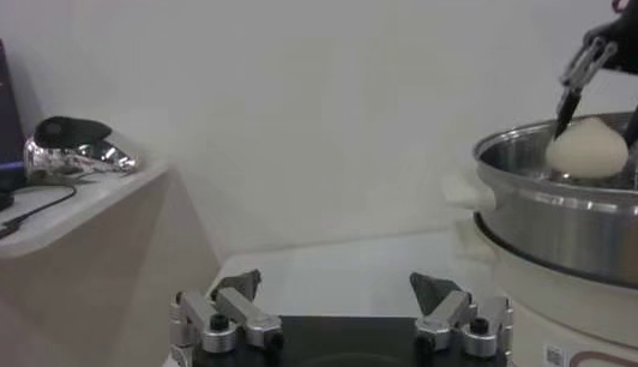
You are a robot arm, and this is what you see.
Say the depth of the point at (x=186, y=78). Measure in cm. about 68 cm
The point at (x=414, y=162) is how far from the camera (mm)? about 704 mm
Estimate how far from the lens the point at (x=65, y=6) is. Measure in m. about 0.66 m
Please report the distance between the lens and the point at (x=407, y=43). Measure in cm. about 65 cm
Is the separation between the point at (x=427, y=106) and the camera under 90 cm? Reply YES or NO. YES
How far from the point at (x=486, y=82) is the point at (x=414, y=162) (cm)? about 18 cm
